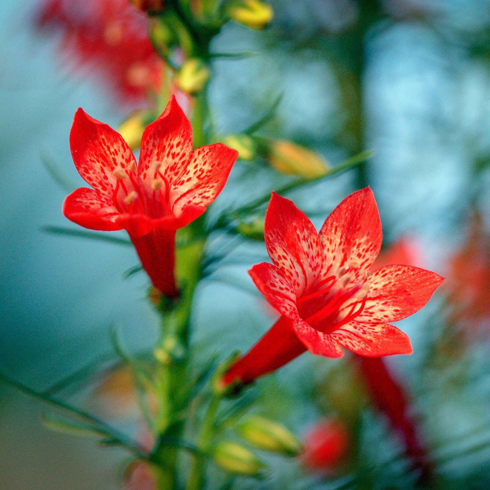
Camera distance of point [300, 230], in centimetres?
8.3 cm.
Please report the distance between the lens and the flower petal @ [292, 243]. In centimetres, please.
8.3 cm.
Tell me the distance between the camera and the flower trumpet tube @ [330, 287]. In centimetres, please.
It's 9.0 cm away.
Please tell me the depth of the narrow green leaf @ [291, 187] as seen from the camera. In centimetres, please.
9.5 cm, roughly.
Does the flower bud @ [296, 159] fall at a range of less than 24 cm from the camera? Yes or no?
Yes
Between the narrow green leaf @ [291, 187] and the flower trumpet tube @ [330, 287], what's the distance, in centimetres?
Around 1.4 cm, point to point.
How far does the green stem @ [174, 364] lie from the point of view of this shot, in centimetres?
About 10.1 cm.
